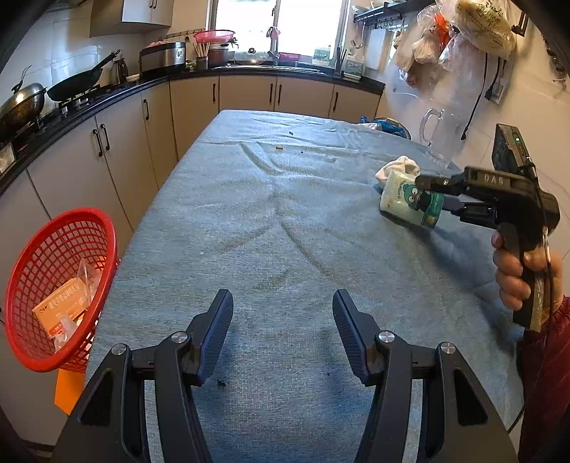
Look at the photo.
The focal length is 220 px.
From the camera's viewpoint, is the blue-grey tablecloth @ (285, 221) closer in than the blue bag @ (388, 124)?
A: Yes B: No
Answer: A
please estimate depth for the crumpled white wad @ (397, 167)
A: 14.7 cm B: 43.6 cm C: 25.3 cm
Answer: C
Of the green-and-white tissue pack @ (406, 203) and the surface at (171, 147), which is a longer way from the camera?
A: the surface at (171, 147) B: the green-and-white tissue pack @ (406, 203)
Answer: A
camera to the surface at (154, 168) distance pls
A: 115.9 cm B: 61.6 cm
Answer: A
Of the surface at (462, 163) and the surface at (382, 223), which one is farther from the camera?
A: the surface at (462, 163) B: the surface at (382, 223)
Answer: A
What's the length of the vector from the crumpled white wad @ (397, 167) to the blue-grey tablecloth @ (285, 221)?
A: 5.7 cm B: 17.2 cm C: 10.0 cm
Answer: B
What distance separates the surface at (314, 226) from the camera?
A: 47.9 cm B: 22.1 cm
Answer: B
